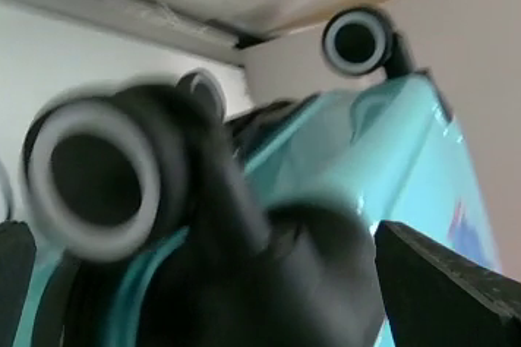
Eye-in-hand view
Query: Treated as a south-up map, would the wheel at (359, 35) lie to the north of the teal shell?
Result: No
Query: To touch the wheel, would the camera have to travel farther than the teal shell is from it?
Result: Yes
